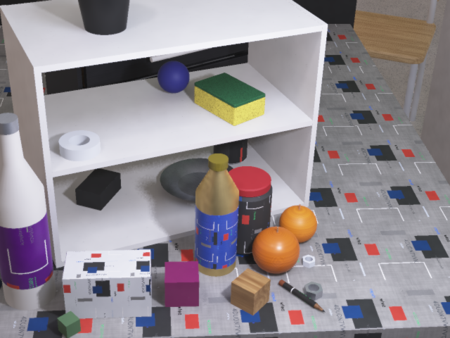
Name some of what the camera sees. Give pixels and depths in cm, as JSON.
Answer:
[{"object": "sponge", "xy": [229, 98], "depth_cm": 124.2}]

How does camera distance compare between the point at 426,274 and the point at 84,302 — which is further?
the point at 426,274

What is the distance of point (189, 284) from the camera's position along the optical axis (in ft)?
3.651

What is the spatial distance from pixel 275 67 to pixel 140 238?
1.283 feet

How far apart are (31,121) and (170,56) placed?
0.448 metres

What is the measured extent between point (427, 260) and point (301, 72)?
376 millimetres

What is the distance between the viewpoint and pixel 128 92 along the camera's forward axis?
134.1 cm

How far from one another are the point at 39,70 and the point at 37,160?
0.184 m

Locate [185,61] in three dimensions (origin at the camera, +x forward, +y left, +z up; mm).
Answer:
(1592, 82, 226)

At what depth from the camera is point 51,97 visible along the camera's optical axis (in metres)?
1.316

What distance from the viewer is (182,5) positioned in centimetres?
124.1

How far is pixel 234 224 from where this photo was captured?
1.160 metres

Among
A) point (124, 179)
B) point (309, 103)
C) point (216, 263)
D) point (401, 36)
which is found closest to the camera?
point (216, 263)

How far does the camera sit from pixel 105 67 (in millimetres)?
1483

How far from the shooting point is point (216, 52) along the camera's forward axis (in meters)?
1.628

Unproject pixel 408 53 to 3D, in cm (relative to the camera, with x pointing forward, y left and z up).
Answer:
(287.1, -69.6, 43.9)

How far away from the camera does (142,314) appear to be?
3.644ft

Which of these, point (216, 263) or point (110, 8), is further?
point (216, 263)
